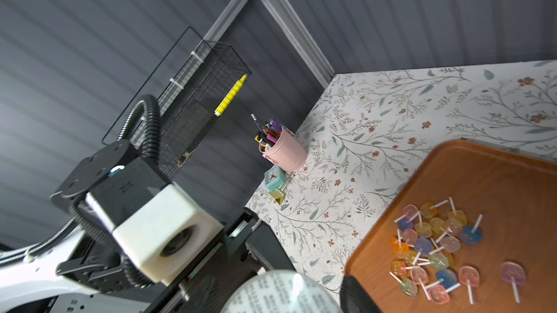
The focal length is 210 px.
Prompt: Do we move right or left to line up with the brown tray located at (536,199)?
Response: right

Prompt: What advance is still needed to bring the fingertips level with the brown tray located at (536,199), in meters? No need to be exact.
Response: 0.17

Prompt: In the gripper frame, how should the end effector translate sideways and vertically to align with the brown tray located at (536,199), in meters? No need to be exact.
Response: right by 0.32; down by 0.07

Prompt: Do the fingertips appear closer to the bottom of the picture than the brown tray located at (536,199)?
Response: yes

